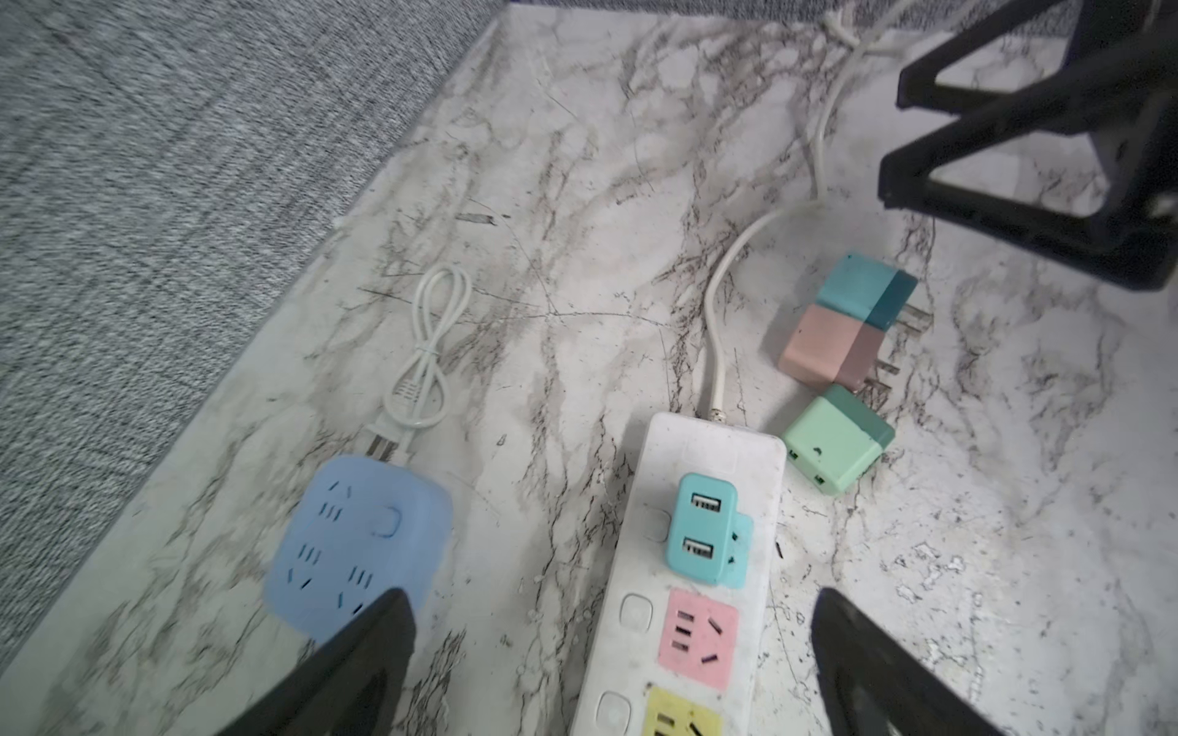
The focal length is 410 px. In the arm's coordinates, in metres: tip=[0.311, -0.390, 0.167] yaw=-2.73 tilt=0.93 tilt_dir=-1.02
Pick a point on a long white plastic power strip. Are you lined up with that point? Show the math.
Long white plastic power strip: pixel (707, 446)
Going straight down, the gripper lands at: (648, 596)
Offset right in the picture ~ 0.036 m
Offset up in the picture ~ 0.068 m
Picture right, in the arm's axes = (cos(yaw), sin(yaw)) = (cos(-2.73), sin(-2.73)) = (-0.916, -0.400)
Picture up, in the arm's axes = (-sin(yaw), cos(yaw)) = (0.400, -0.916)
Move = offset right * picture right + offset up * picture up = 0.036 * (-0.916, -0.400) + 0.068 * (0.400, -0.916) = (-0.006, -0.077) m
Goal = tip + move = (0.311, -0.390) + (-0.006, -0.077) = (0.305, -0.467) m
Distance to move = sqrt((-0.006)**2 + (-0.077)**2) = 0.077 m
Lined up (within 0.02 m)? 0.077 >= 0.02, so no
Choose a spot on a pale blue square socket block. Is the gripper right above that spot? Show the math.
Pale blue square socket block: pixel (358, 541)
Going straight down, the gripper lands at: (648, 596)
Offset right in the picture ~ -0.168 m
Offset up in the picture ~ 0.027 m
Picture right, in the arm's axes = (cos(yaw), sin(yaw)) = (cos(-2.73), sin(-2.73)) = (-0.916, -0.400)
Picture up, in the arm's axes = (-sin(yaw), cos(yaw)) = (0.400, -0.916)
Move = offset right * picture right + offset up * picture up = -0.168 * (-0.916, -0.400) + 0.027 * (0.400, -0.916) = (0.165, 0.042) m
Goal = tip + move = (0.311, -0.390) + (0.165, 0.042) = (0.476, -0.348) m
Distance to move = sqrt(0.165**2 + 0.042**2) = 0.170 m
Lined up (within 0.02 m)? 0.170 >= 0.02, so no
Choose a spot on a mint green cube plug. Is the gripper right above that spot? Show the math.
Mint green cube plug: pixel (829, 446)
Going straight down, the gripper lands at: (648, 596)
Offset right in the picture ~ 0.100 m
Offset up in the picture ~ 0.066 m
Picture right, in the arm's axes = (cos(yaw), sin(yaw)) = (cos(-2.73), sin(-2.73)) = (-0.916, -0.400)
Picture up, in the arm's axes = (-sin(yaw), cos(yaw)) = (0.400, -0.916)
Move = offset right * picture right + offset up * picture up = 0.100 * (-0.916, -0.400) + 0.066 * (0.400, -0.916) = (-0.065, -0.100) m
Goal = tip + move = (0.311, -0.390) + (-0.065, -0.100) = (0.246, -0.490) m
Distance to move = sqrt((-0.065)**2 + (-0.100)**2) = 0.119 m
Lined up (within 0.02 m)? 0.119 >= 0.02, so no
